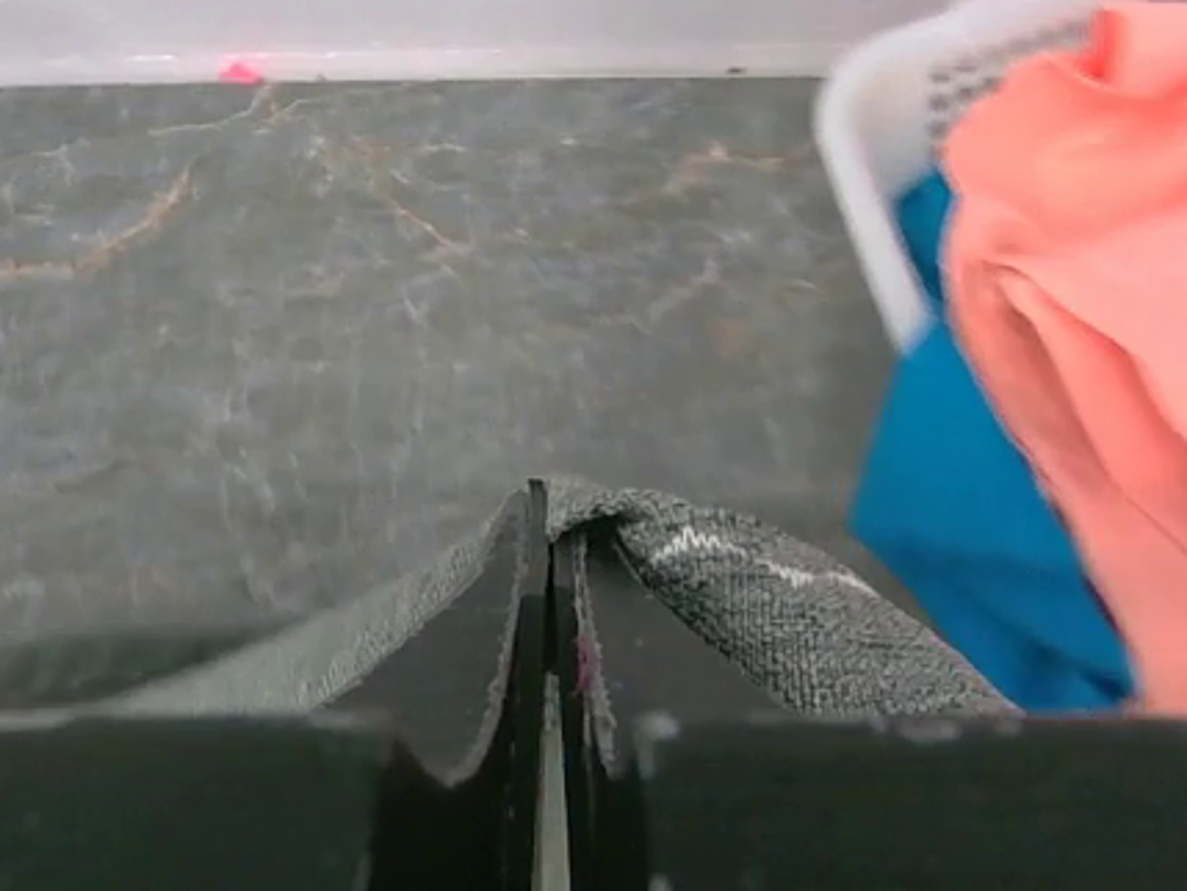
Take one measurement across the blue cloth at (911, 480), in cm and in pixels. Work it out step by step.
True span ≈ 5.2 cm
Opposite edges: (852, 504), (1012, 442)
Span in pixels = √((1012 - 852)² + (504 - 442)²) = 172 px
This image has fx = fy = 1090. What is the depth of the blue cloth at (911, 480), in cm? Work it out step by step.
Distance from the camera = focal length · true span / span in pixels = 1090 · 5.2 / 172 = 33.0 cm
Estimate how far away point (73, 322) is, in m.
0.544
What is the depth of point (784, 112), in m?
0.514
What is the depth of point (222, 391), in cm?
51.3
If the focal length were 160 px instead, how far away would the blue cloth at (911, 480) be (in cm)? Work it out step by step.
Distance from the camera = focal length · true span / span in pixels = 160 · 5.2 / 172 = 4.8 cm
